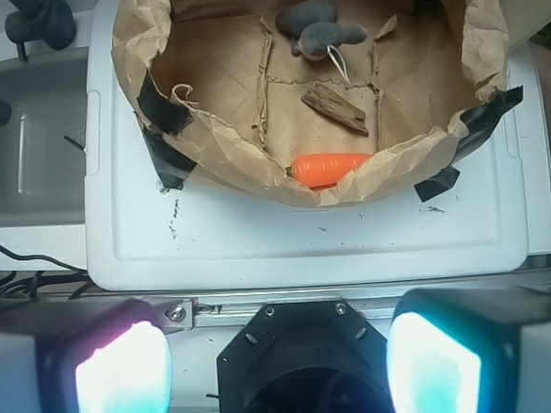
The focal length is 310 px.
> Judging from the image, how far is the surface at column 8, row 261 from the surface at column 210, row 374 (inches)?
Approximately 9.7 in.
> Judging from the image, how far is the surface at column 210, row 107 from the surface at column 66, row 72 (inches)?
Approximately 7.0 in.
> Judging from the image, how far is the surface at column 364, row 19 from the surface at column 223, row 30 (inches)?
Approximately 5.4 in.
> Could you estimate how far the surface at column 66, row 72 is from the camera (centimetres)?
31.9 cm from the camera.
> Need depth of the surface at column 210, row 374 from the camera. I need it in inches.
Roughly 11.4 in from the viewpoint.
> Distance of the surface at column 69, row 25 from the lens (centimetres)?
Roughly 29.5 cm.
